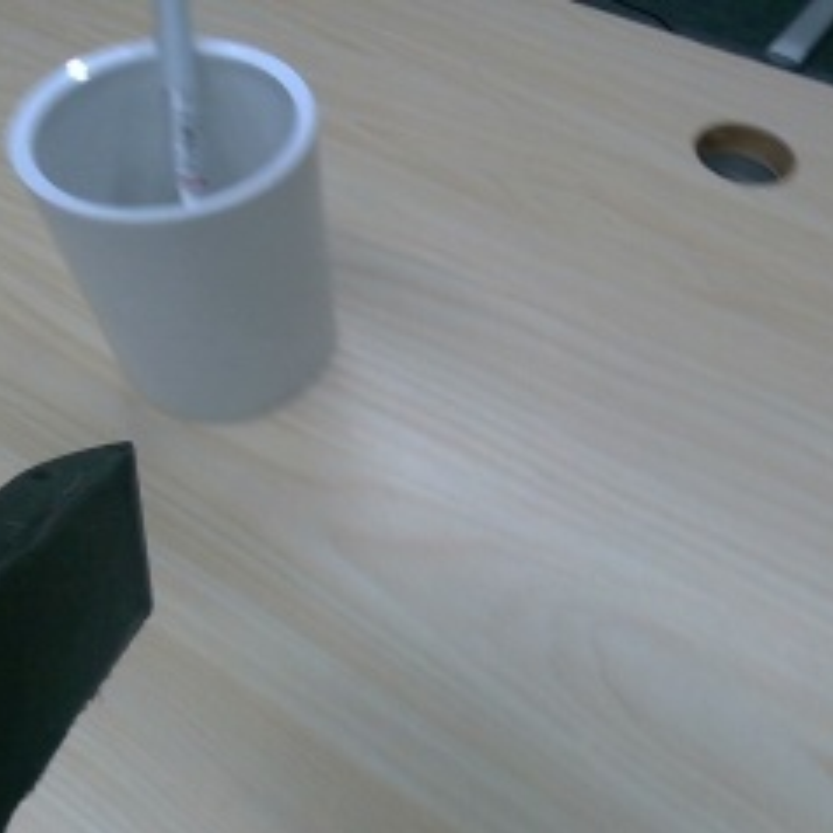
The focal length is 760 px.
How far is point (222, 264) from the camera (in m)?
0.21
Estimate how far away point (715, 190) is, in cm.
35.4
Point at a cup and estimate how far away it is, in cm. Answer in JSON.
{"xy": [180, 225], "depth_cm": 19.9}
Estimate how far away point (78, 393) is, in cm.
27.8
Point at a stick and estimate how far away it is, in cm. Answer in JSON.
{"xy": [176, 96], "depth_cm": 23.5}
